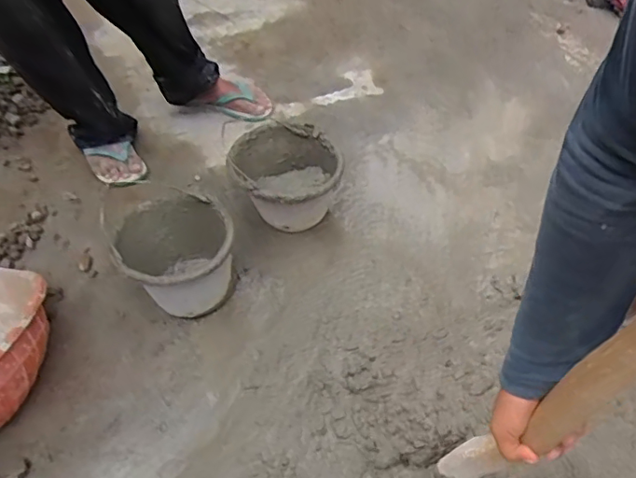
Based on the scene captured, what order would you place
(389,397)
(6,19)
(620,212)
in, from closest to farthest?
(620,212) → (389,397) → (6,19)

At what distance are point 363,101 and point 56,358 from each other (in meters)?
0.964

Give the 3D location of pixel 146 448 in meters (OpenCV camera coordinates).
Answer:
(-0.292, 0.363, 0.944)

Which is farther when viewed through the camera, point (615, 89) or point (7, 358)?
point (7, 358)

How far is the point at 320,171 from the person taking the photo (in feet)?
4.018

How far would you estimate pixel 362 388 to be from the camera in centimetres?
91.2

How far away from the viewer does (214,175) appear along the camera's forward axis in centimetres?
139.0

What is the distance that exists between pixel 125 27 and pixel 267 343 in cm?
75.7

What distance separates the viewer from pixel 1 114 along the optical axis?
1.531 m

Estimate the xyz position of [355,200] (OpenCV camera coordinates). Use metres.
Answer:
(0.094, -0.091, 1.287)

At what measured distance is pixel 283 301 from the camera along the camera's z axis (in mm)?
1110

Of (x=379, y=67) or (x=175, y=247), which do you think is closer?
(x=175, y=247)

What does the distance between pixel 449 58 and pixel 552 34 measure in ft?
1.090

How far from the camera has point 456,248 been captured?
45.81 inches

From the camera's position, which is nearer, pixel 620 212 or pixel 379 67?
pixel 620 212

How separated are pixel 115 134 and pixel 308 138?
0.489 metres

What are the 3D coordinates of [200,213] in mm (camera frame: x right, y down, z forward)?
(-238, -51, 1161)

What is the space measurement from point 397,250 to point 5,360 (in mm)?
747

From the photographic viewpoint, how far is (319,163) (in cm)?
124.5

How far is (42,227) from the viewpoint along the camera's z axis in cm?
131.3

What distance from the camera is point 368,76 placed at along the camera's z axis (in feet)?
5.071

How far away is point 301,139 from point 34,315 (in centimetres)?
64.2

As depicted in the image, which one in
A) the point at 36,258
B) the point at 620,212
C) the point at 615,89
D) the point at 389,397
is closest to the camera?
the point at 615,89
